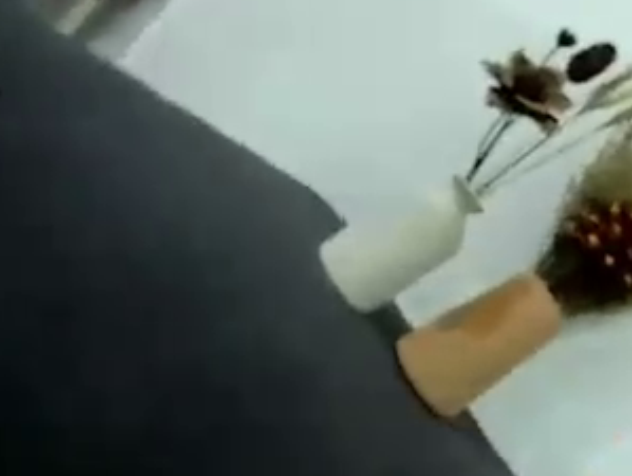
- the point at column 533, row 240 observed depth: 47.3 cm.
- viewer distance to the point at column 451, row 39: 55.2 cm.
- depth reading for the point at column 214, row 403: 15.2 cm.
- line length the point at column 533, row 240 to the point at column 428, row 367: 22.6 cm.
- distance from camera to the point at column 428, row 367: 35.3 cm.
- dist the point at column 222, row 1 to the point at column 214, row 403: 78.5 cm.
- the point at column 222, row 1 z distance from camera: 74.2 cm.
